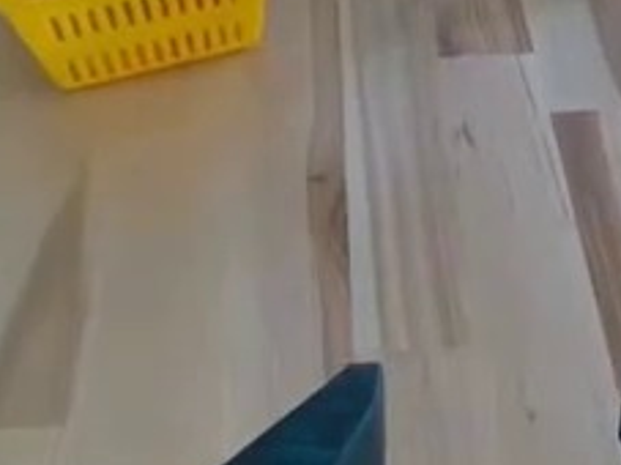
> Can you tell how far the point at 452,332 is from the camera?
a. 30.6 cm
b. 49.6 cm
a
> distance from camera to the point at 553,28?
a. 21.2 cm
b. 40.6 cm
b
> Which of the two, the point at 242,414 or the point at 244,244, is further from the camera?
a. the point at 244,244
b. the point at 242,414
a
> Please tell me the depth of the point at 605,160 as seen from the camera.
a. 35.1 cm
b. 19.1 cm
a
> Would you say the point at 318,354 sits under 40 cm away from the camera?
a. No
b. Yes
b
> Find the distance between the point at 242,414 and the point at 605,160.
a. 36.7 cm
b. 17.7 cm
b
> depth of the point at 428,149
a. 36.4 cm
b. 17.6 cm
a
